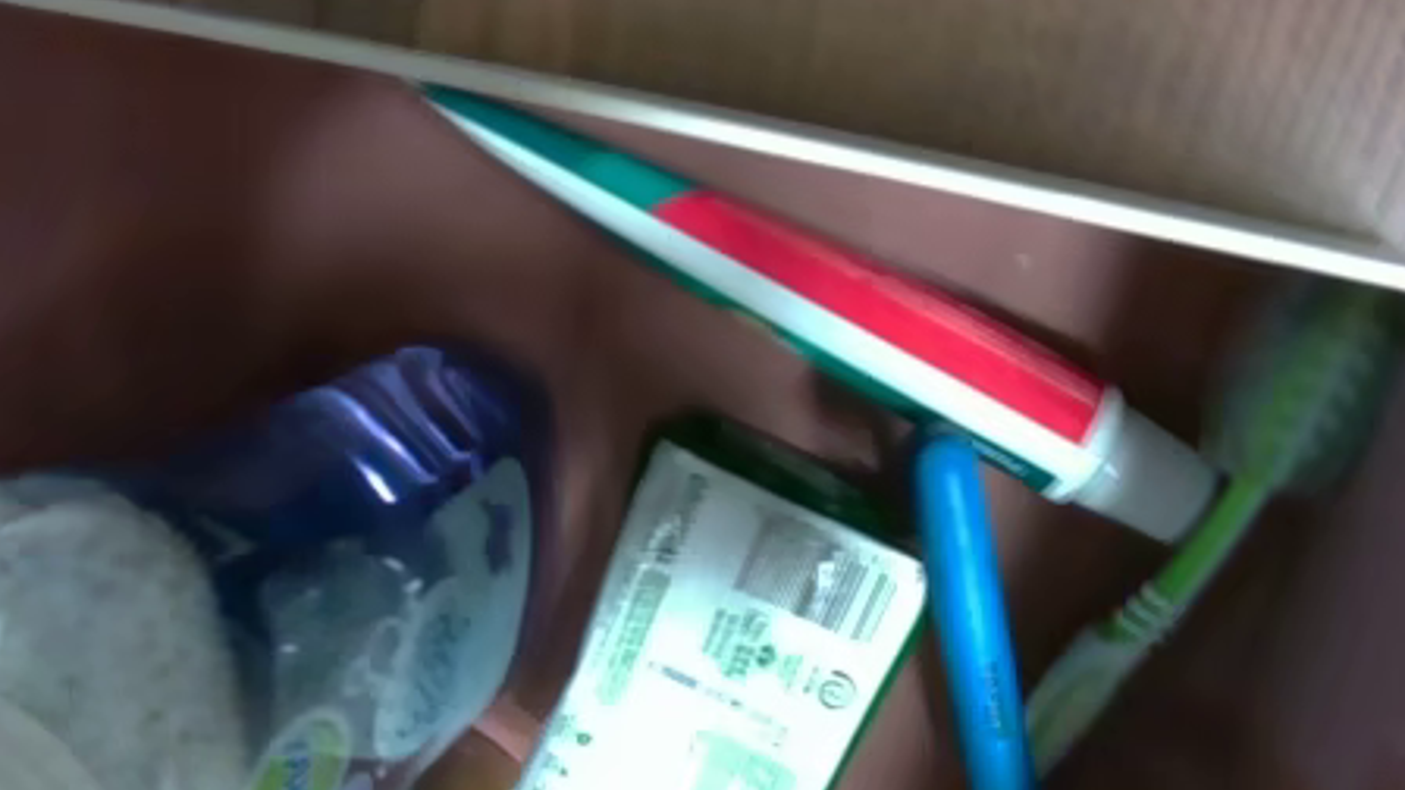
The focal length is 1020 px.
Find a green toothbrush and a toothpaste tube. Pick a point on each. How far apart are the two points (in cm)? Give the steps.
Green toothbrush: at (1306, 390), depth ≈ 14.9 cm
Toothpaste tube: at (892, 340), depth ≈ 15.6 cm
Offset across the image ≈ 6.1 cm
Depth offset = 15.6 − 14.9 = 0.7 cm
Straight-line distance = √(offset across the image² + depth offset²) = √(6.1² + 0.7²) = 6.1 cm
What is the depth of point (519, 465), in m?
0.189
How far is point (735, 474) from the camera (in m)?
0.170
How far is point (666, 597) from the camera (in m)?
0.175
